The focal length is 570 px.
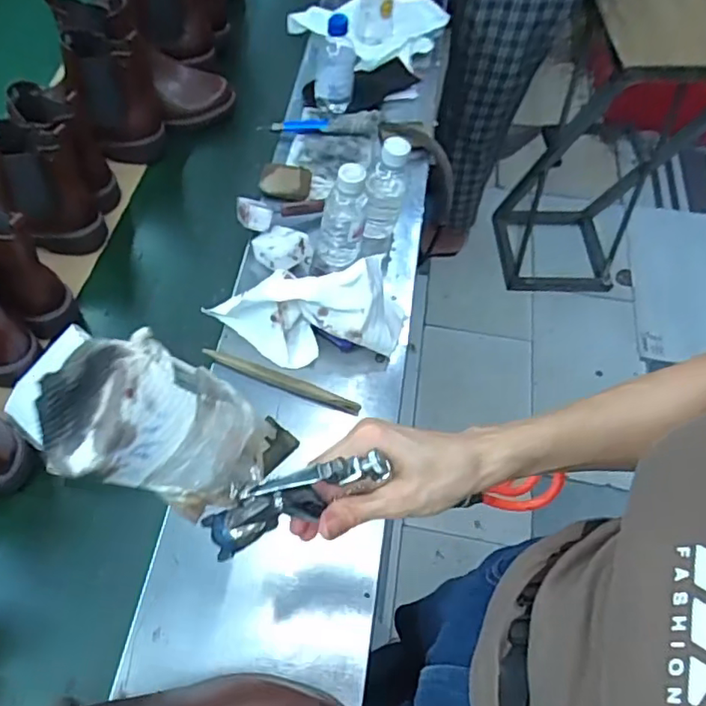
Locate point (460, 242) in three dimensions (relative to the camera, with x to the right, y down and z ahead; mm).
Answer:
(320, -339, 1932)

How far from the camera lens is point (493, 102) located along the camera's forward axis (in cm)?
145.9

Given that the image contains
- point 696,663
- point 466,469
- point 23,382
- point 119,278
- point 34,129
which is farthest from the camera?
point 119,278

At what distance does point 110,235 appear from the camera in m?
0.826

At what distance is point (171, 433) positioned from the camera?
0.985ft

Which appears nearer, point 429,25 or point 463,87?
point 429,25

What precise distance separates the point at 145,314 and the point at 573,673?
0.678 metres

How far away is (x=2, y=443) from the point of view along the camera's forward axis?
0.540m

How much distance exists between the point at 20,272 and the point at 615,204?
199.5 centimetres

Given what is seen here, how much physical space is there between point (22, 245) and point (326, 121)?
0.490m

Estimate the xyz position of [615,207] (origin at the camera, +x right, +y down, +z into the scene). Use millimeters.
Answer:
(855, -473, 2139)

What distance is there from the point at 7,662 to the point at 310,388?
1.410 feet

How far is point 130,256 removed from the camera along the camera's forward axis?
85.2 cm

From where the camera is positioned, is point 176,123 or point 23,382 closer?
point 23,382

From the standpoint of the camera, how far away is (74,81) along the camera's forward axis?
2.670ft

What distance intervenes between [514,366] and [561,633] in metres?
1.602

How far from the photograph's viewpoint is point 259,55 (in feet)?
3.675

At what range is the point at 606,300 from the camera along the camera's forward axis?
1.936 meters

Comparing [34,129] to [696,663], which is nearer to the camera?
[696,663]

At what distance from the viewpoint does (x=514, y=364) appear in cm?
188.9

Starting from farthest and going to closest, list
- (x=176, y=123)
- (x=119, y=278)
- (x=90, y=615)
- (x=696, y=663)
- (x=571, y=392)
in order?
(x=571, y=392) > (x=176, y=123) > (x=119, y=278) > (x=90, y=615) > (x=696, y=663)

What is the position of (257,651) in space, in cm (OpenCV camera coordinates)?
(-9.5, 29.6, 52.7)

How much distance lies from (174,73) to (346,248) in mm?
449
